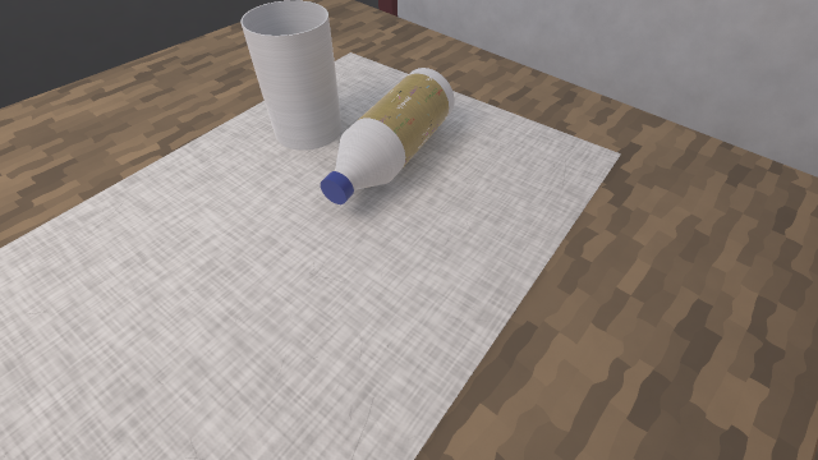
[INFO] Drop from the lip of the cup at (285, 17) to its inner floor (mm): 132
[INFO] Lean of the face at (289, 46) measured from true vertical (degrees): 0
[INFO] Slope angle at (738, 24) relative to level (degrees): 90
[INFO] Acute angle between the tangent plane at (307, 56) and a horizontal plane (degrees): 89
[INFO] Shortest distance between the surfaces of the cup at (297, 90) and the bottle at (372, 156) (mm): 43
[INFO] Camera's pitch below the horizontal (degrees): 48
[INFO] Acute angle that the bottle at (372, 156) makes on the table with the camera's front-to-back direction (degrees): 30
